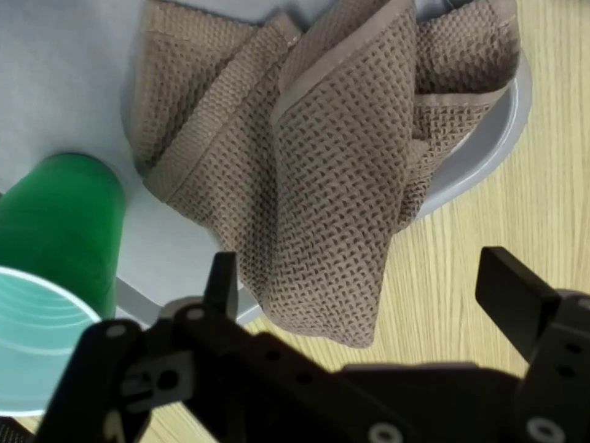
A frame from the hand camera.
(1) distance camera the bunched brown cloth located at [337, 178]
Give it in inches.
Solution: 7.7
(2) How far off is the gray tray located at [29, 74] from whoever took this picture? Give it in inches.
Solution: 9.0
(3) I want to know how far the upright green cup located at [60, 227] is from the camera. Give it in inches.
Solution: 7.5
